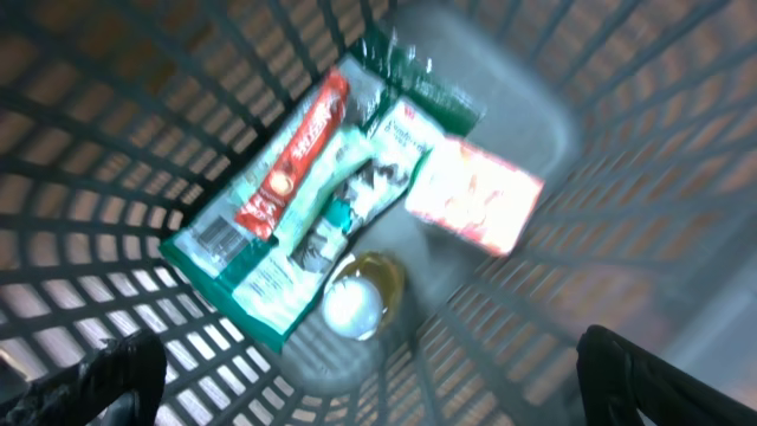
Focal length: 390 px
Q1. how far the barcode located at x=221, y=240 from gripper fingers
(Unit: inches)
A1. Close to 11.2 inches.

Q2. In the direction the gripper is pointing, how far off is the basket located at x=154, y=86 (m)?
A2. 0.186 meters forward.

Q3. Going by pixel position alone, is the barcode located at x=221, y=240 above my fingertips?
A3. Yes.

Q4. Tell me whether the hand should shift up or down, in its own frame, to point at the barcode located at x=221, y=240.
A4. Move down.

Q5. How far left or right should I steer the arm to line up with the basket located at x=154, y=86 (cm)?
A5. Approximately 14.5 centimeters to the left.

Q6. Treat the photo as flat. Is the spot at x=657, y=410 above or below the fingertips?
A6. The spot at x=657, y=410 appears below the fingertips in the photo.

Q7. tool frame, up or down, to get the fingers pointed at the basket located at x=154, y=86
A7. Move the gripper up.

